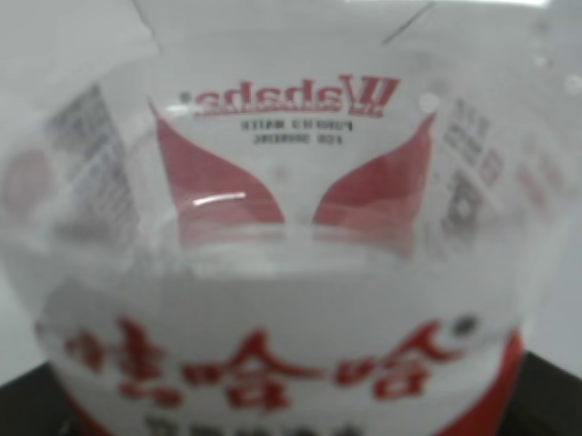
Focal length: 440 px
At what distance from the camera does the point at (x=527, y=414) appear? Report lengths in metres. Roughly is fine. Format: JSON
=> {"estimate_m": 0.06}
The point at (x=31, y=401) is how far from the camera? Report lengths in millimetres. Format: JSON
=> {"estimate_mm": 64}
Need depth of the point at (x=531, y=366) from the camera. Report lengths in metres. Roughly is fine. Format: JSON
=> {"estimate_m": 0.07}
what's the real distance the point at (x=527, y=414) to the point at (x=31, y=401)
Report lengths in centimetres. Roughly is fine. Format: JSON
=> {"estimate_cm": 7}
